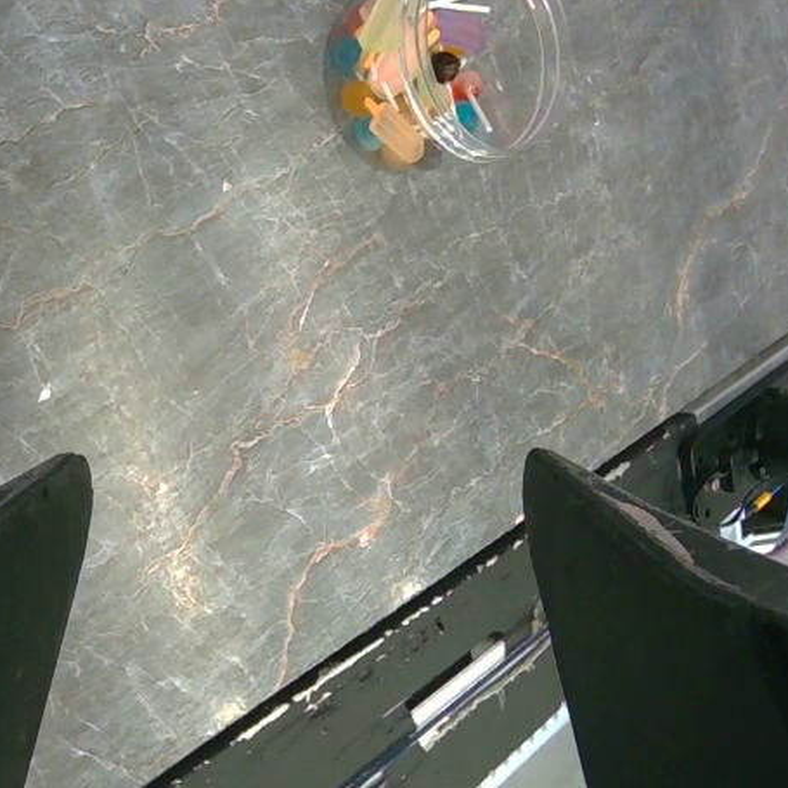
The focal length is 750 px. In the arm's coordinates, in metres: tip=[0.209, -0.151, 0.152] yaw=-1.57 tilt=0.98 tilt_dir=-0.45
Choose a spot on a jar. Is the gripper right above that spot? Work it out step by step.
Jar: at (482, 0)
Going straight down, the gripper lands at: (88, 413)
Error right in the picture: about 0.194 m
Error up in the picture: about 0.192 m
Picture right, in the arm's axes = (cos(yaw), sin(yaw)) = (cos(-1.57), sin(-1.57)) = (0.001, -1.000)
Picture up, in the arm's axes = (-sin(yaw), cos(yaw)) = (1.000, 0.001)
Move = error right * picture right + error up * picture up = 0.194 * (0.001, -1.000) + 0.192 * (1.000, 0.001) = (0.192, -0.194) m
Target = tip + move = (0.209, -0.151) + (0.192, -0.194) = (0.401, -0.345) m
Length of the move = sqrt(0.192^2 + (-0.194)^2) = 0.273 m
Lined up (within 0.02 m)? 0.273 >= 0.02, so no
